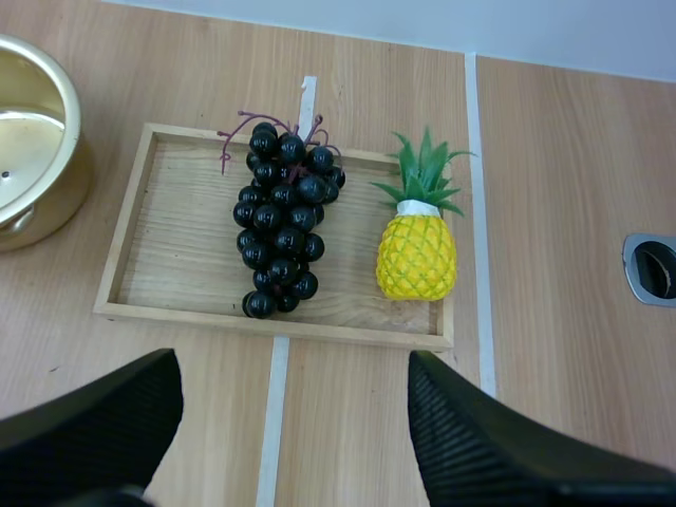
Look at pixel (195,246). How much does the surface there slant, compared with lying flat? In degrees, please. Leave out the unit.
1
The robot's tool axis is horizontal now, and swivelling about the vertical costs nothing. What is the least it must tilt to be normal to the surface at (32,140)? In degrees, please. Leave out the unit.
87
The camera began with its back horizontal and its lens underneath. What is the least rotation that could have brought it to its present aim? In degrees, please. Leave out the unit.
20
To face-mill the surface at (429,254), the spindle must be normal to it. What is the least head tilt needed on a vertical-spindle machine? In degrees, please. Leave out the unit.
4
